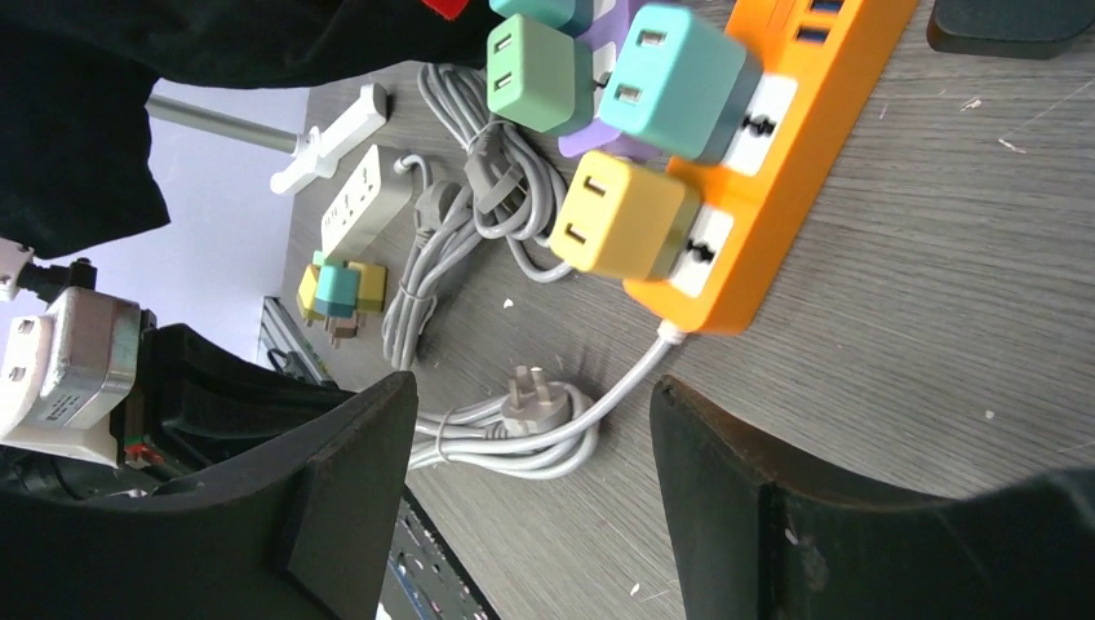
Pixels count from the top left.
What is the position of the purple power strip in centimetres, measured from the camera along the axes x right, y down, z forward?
(3.1, -13.3, 26.1)
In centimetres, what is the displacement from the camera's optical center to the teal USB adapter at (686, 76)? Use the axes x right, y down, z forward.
(4.7, -7.7, 17.9)
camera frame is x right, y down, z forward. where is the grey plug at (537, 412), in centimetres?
(-0.2, 4.9, 28.4)
